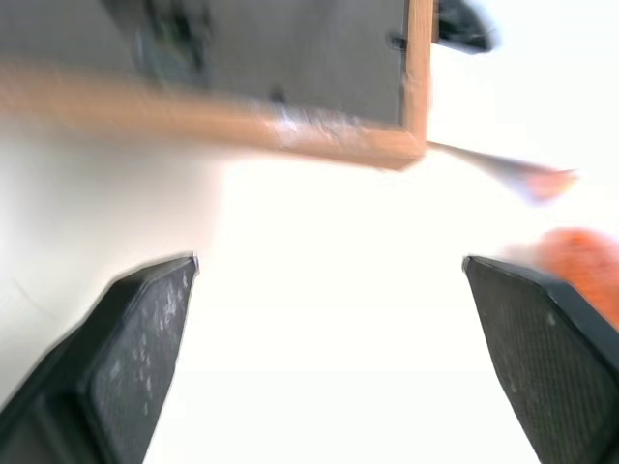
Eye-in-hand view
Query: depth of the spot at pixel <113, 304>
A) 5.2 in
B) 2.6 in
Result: B) 2.6 in
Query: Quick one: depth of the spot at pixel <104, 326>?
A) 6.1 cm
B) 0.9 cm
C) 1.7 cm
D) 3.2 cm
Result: A) 6.1 cm
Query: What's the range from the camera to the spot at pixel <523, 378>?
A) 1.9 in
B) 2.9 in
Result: B) 2.9 in
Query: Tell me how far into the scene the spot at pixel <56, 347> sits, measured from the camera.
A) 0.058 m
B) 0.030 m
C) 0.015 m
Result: A) 0.058 m
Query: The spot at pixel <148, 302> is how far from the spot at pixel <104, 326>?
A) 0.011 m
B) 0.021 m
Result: A) 0.011 m
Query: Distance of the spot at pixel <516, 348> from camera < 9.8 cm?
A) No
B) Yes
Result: B) Yes
